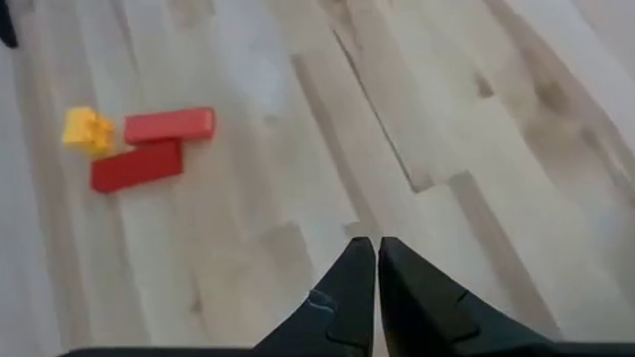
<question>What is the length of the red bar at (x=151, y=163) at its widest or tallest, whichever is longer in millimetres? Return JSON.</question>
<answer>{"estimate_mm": 78}</answer>
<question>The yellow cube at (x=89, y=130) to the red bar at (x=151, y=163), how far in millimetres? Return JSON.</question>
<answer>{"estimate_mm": 59}</answer>
